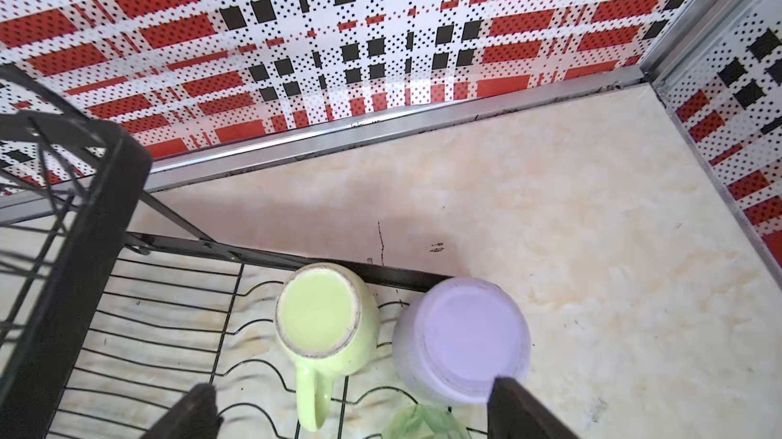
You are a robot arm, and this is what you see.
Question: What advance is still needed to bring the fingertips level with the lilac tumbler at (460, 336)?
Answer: 7 cm

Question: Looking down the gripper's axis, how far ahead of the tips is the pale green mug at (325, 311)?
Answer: 11 cm

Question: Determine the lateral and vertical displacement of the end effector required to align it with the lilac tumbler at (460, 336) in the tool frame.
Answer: Right: 6 cm, down: 4 cm

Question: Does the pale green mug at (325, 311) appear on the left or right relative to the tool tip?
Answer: Left

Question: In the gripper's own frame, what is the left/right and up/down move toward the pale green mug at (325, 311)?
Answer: Left: 2 cm, down: 6 cm

